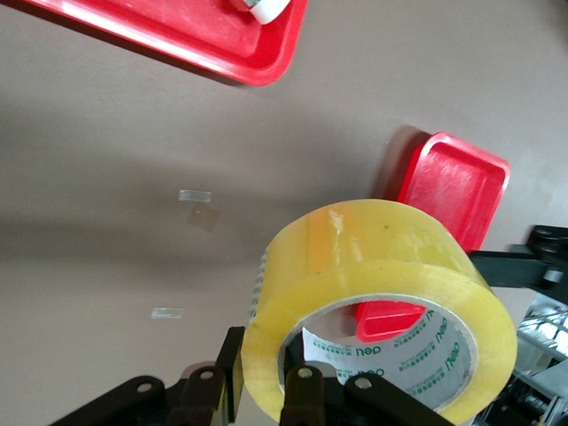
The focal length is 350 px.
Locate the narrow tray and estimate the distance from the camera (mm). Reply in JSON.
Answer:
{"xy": [454, 188], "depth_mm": 583}

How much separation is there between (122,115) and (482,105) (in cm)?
53.7

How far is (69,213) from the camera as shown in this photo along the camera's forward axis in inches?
11.45

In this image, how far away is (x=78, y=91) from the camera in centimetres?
26.6

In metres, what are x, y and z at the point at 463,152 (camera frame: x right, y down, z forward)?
(0.272, -0.099, 0.525)

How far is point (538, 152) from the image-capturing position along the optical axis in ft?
2.361

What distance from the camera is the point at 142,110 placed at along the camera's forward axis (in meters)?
0.294

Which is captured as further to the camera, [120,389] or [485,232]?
[485,232]

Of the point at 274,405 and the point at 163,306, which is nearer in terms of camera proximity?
the point at 274,405

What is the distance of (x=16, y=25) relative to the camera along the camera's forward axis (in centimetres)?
23.5

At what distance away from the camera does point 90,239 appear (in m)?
0.307

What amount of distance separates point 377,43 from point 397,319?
463 millimetres

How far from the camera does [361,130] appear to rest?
0.435 m

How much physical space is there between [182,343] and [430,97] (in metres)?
0.461

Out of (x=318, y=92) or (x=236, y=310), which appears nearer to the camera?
(x=318, y=92)

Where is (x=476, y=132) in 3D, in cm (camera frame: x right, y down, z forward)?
(31.6, -14.1, 57.0)

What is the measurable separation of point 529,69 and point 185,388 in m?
0.733

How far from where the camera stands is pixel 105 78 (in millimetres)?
272
